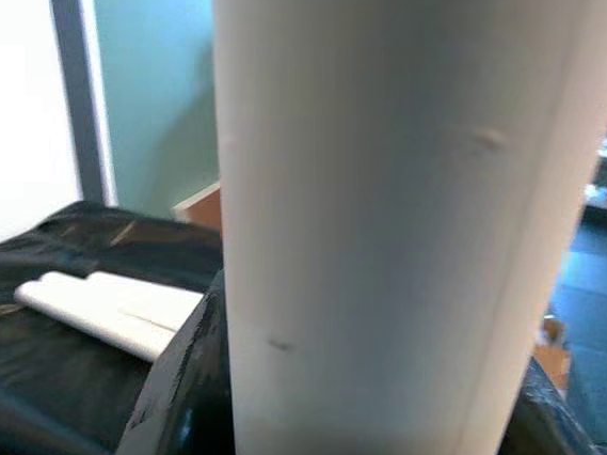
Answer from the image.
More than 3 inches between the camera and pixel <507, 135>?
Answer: nope
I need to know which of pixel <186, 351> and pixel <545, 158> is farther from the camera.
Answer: pixel <186, 351>
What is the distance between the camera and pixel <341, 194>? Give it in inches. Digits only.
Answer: 1.8
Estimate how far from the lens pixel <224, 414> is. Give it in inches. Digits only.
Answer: 2.4
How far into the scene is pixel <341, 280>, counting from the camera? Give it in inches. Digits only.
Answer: 2.0
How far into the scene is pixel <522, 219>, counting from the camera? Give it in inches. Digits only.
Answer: 1.9
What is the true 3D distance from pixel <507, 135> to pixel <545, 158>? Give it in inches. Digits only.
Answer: 0.2
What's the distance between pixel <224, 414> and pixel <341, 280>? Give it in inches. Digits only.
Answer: 1.1
